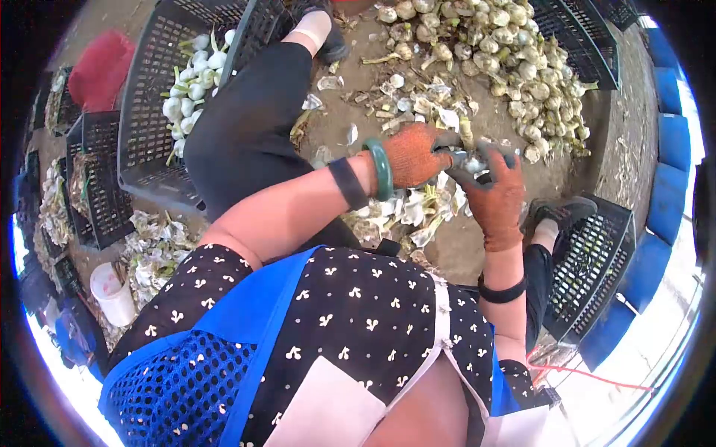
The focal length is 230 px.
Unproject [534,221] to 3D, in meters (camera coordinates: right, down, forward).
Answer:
(0.557, 0.020, 0.587)

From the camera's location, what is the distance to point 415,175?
0.233 metres

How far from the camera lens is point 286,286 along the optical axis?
150mm

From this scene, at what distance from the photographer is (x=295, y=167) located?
0.285 metres

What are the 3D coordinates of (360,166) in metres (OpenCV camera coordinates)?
(-0.002, -0.050, 0.231)

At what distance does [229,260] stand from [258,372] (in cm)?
11.3

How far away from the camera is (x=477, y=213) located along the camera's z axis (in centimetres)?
27.2

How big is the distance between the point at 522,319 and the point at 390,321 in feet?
0.831

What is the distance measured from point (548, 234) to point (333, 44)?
2.463 feet

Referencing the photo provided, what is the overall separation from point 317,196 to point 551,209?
0.681 meters

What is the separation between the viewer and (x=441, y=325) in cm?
17.0

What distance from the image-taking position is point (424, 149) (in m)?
0.230

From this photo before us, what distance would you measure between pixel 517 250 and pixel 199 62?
0.732m

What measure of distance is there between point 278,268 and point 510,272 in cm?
28.8

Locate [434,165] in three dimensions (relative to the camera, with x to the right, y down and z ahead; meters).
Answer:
(0.078, -0.054, 0.236)

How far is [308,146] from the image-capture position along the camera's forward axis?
519mm

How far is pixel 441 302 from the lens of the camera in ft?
0.619

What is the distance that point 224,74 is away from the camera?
0.243m

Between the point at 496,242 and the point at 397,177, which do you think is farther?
the point at 496,242
